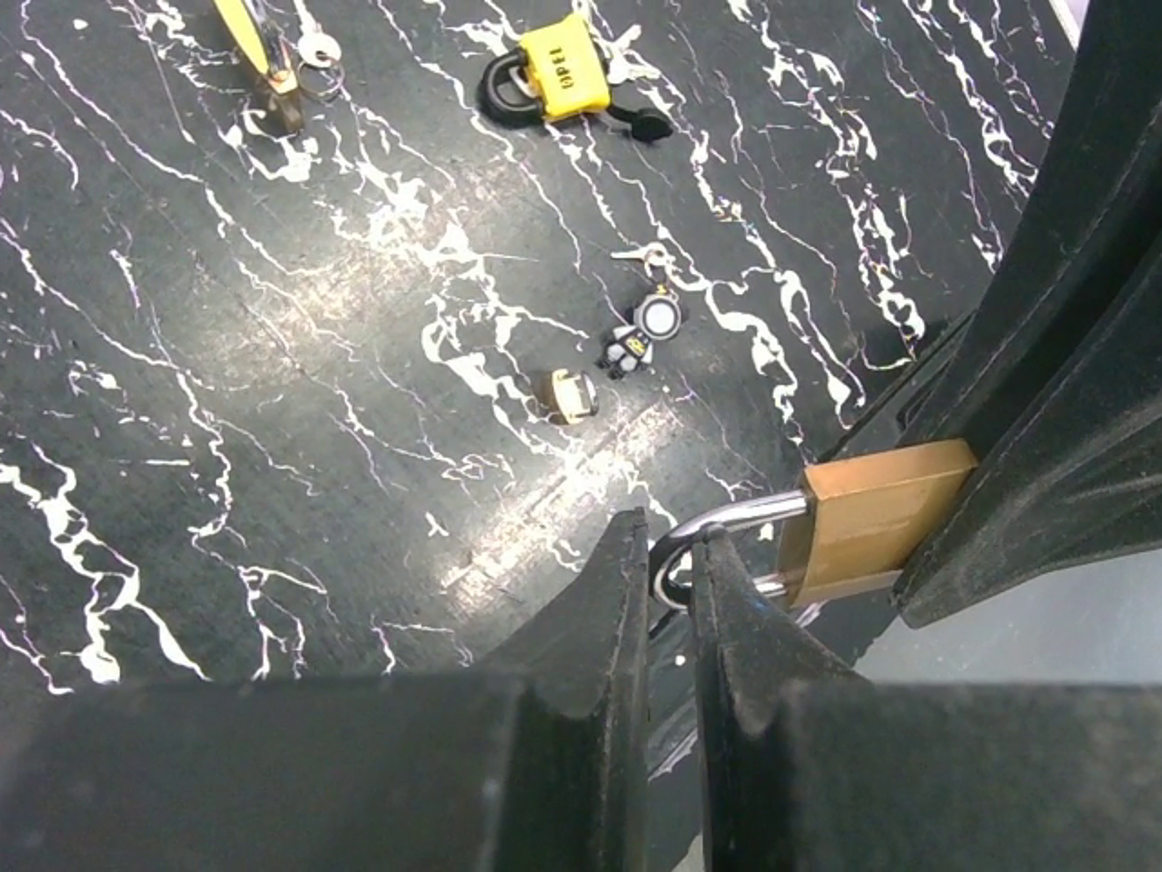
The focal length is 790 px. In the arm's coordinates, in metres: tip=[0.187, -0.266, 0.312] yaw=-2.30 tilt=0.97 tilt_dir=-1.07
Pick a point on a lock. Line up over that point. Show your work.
Lock: pixel (870, 500)
Spot straight below the gripper: (437, 481)
Gap right in the picture ≈ 0.023 m
Gap up in the picture ≈ 0.007 m (measured parallel to the ground, though from here the point appears below the landing spot)
Picture right, in the arm's axes = (cos(yaw), sin(yaw)) = (cos(-2.30), sin(-2.30)) = (-0.666, -0.746)
Picture up, in the arm's axes = (-sin(yaw), cos(yaw)) = (0.746, -0.666)
Move = gap right × picture right + gap up × picture up = 0.023 × (-0.666, -0.746) + 0.007 × (0.746, -0.666) = (-0.010, -0.022) m
Goal = tip + move = (0.187, -0.266) + (-0.010, -0.022) = (0.177, -0.288) m
Length of the move = √((-0.010)² + (-0.022)²) = 0.024 m
Lined up to begin with (within 0.02 m)? 0.024 ≥ 0.02, so no
